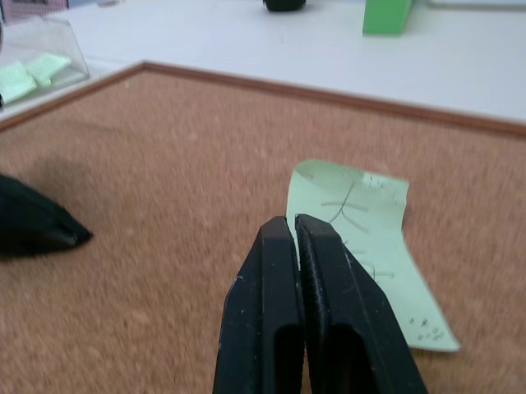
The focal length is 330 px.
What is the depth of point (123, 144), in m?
0.213
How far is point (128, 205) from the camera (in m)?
0.162
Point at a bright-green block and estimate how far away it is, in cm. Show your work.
Position in the image: (386, 16)
Edge pixels: (364, 17), (407, 17)
Span in the image = 407 - 364 = 43 px
True span ≈ 4.9 cm
Distance from the camera = focal length * true span / span in the image = 330 * 4.9 / 43 = 37.6 cm
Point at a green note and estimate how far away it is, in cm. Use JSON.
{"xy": [362, 203], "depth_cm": 14.0}
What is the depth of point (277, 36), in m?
0.433
